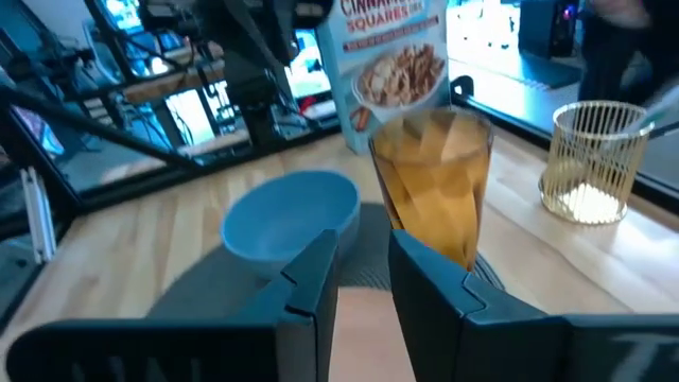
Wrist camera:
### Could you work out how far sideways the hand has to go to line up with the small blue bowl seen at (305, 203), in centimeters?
Best guess: 5.4 centimeters to the left.

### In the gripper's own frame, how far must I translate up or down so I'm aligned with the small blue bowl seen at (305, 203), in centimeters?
It's 10.9 centimeters down in the gripper's frame.

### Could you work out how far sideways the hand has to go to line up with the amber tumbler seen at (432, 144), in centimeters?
Best guess: 6.6 centimeters to the right.

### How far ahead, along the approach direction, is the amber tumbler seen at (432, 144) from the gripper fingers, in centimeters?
I'd say 18.4 centimeters.

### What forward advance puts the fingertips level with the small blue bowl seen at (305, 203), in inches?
Something like 11.9 inches.

